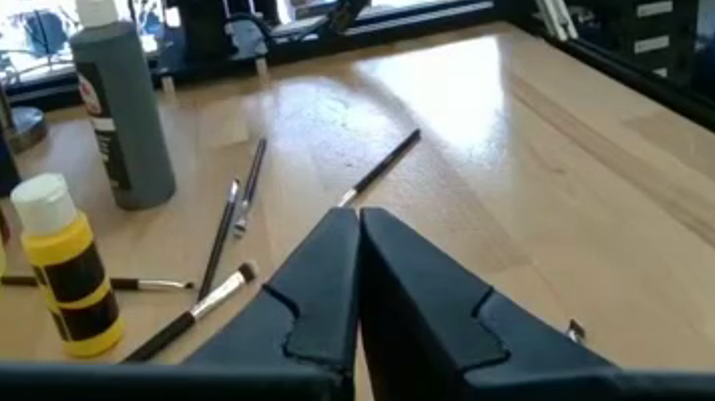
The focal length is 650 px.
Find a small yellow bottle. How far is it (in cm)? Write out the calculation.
Location: (57, 237)
Opposite edges: (36, 276), (96, 254)
Size in the image = √((96 − 36)² + (276 − 254)²) = 64 px
Actual size ≈ 3.1 cm
Distance from the camera = focal length × actual size ÷ size in the image = 650 × 3.1 ÷ 64 = 31.5 cm
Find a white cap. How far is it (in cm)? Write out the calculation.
Location: (39, 197)
Opposite edges: (33, 179), (55, 231)
Size in the image = √((55 − 33)² + (231 − 179)²) = 56 px
Actual size ≈ 2.9 cm
Distance from the camera = focal length × actual size ÷ size in the image = 650 × 2.9 ÷ 56 = 33.7 cm
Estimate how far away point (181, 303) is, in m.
0.382
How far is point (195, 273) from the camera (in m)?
0.408
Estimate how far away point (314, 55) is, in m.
0.762
